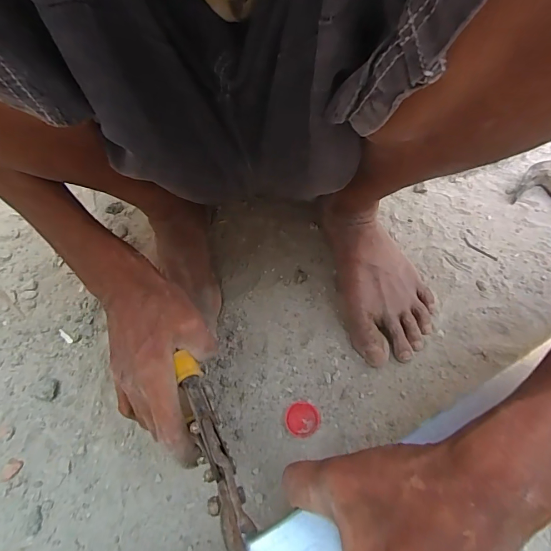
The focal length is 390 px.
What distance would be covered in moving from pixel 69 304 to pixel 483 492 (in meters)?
0.44

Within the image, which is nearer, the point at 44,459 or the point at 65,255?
the point at 65,255

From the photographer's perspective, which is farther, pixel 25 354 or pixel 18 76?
pixel 25 354

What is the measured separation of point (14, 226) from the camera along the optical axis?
0.53 metres

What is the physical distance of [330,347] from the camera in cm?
40.4

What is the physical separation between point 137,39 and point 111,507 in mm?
353

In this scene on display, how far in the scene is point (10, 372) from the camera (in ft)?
1.35

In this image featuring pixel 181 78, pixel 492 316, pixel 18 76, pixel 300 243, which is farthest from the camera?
pixel 300 243

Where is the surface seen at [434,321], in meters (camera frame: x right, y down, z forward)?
(0.167, 0.049, 0.413)

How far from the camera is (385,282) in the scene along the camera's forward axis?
0.41 metres

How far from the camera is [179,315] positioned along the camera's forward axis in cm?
28.9

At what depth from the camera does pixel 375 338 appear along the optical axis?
0.39 m

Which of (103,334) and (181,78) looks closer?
(181,78)

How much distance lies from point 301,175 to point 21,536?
379mm

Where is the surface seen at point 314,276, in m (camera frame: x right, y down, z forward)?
(0.046, 0.002, 0.457)

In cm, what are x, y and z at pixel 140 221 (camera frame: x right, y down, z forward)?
(-18.0, -7.2, 52.2)

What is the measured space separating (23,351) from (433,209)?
514 mm

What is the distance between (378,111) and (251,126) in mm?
155

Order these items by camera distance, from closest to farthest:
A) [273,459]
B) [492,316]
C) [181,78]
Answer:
[181,78], [273,459], [492,316]

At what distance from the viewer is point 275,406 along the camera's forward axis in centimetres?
37.6

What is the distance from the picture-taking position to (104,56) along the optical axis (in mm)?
200

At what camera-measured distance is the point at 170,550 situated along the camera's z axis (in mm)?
314

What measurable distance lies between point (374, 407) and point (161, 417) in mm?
200
